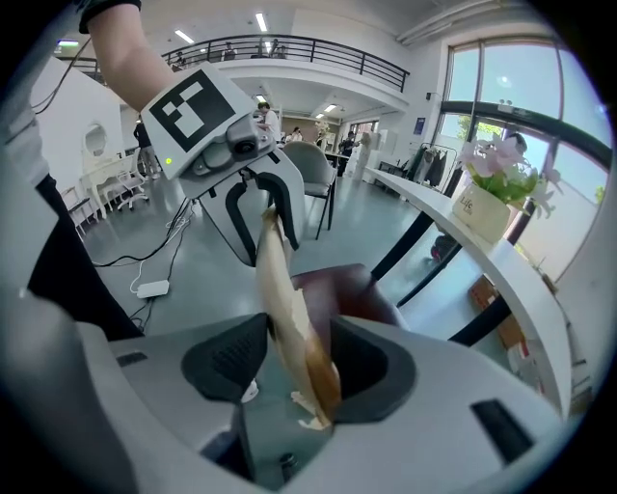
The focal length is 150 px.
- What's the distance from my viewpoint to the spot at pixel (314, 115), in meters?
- 4.29 m
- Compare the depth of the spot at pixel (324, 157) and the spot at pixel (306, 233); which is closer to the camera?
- The spot at pixel (324, 157)
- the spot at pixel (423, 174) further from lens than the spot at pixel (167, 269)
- Yes
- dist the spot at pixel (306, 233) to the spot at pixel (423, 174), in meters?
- 3.23 m
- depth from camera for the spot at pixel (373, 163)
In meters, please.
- 3.88 m
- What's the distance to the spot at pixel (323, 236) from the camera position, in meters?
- 1.45 m
